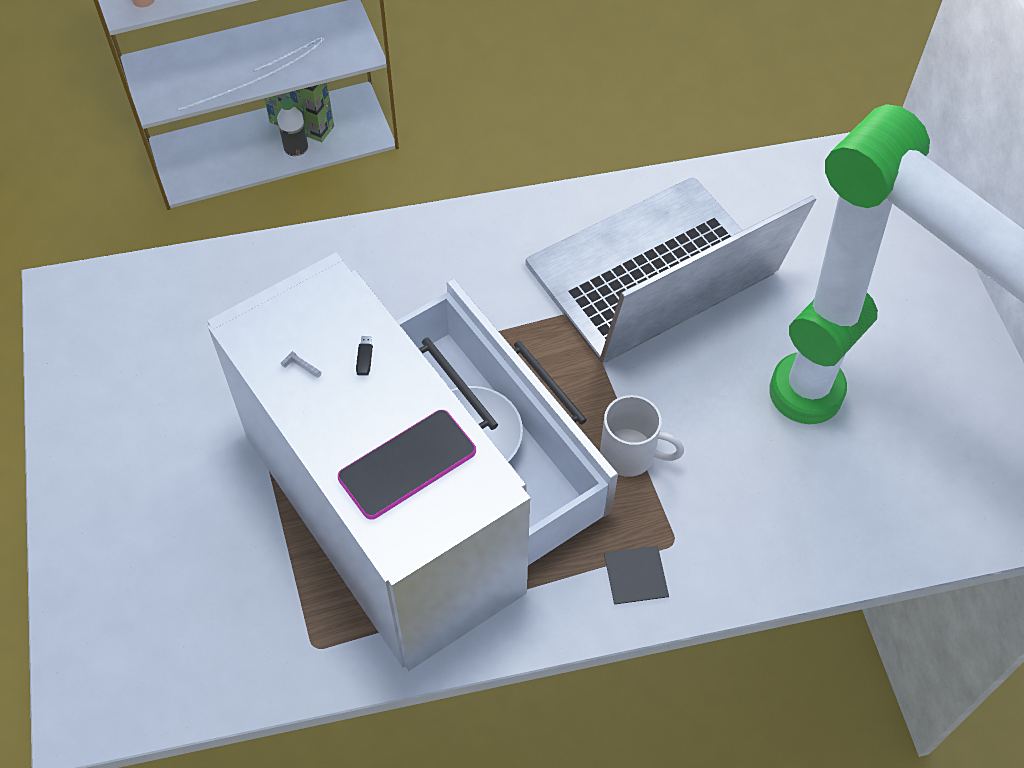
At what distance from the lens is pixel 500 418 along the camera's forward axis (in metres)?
1.701

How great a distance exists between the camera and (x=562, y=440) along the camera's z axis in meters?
1.605

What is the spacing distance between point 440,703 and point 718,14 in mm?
2078

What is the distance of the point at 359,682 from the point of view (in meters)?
1.543

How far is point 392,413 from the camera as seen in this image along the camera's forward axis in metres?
1.431

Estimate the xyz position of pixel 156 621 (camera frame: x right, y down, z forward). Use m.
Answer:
(-0.444, 0.297, 1.583)

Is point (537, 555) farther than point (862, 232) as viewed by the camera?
Yes

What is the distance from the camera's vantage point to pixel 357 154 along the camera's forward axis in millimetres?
3228

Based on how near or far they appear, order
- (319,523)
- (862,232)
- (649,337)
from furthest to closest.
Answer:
(649,337)
(319,523)
(862,232)

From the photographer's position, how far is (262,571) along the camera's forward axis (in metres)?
1.619

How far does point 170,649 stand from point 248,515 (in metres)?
0.198

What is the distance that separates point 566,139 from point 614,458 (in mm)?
1768

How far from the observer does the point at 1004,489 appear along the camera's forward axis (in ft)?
5.531

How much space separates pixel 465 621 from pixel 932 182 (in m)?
0.737

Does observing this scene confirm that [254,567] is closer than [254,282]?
Yes

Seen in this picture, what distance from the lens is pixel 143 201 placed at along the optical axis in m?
3.158

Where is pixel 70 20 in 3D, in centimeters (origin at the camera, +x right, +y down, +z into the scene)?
(-121.9, -100.4, 349.6)
